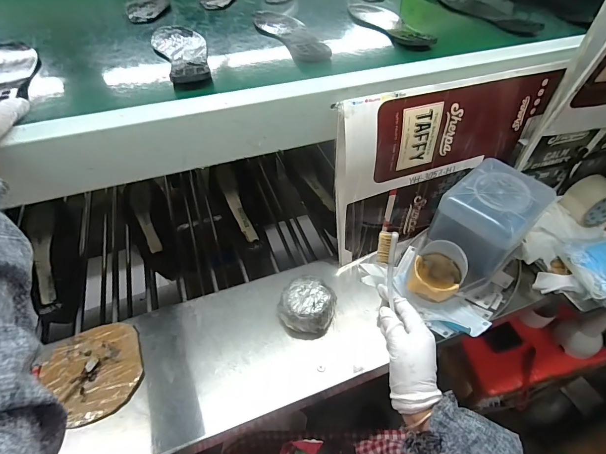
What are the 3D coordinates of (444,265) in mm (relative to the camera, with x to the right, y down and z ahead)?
(269, 74, 604)

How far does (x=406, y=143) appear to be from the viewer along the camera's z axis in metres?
0.53

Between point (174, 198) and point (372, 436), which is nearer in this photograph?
point (372, 436)

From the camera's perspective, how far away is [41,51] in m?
0.58

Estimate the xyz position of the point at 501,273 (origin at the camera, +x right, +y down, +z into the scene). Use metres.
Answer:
(0.389, 0.092, 0.618)

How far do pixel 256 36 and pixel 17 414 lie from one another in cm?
62.4

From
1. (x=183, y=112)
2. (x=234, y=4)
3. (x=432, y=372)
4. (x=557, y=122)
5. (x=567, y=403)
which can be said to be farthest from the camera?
(x=567, y=403)

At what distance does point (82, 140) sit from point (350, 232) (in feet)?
1.40

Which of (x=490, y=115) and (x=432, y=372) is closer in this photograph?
(x=432, y=372)

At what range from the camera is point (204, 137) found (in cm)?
44.5

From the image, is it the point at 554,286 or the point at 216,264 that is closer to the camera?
the point at 554,286

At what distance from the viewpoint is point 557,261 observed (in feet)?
2.07

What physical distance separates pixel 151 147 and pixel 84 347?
1.206 ft

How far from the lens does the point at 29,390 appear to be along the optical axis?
0.724ft

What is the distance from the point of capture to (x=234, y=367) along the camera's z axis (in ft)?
1.78

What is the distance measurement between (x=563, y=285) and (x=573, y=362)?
33.1cm

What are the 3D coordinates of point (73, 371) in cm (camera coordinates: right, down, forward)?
(-36.7, 23.3, 54.4)

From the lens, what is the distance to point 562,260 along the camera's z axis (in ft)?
2.03

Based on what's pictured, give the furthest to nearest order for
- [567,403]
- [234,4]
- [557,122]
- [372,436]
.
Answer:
[567,403]
[234,4]
[372,436]
[557,122]

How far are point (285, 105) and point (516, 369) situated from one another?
776mm

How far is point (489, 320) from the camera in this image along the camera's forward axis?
21.94 inches

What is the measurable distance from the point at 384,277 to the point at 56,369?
57.3 centimetres

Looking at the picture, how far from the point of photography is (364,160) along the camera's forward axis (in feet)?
1.73
